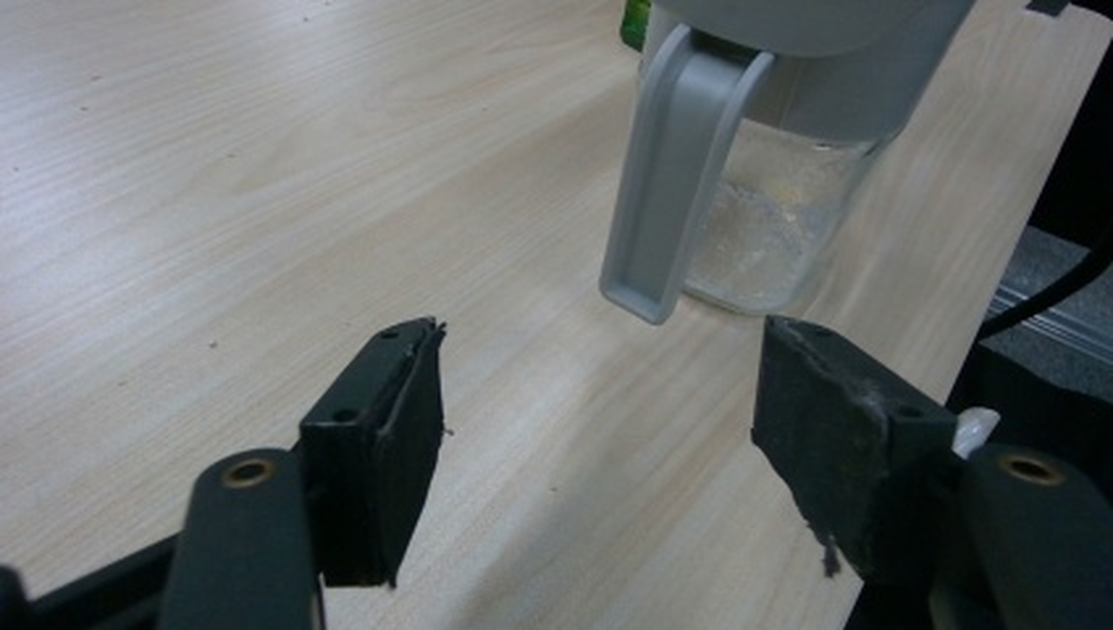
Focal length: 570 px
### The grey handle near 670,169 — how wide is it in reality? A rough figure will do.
2 cm

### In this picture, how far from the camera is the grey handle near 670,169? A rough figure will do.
13 cm

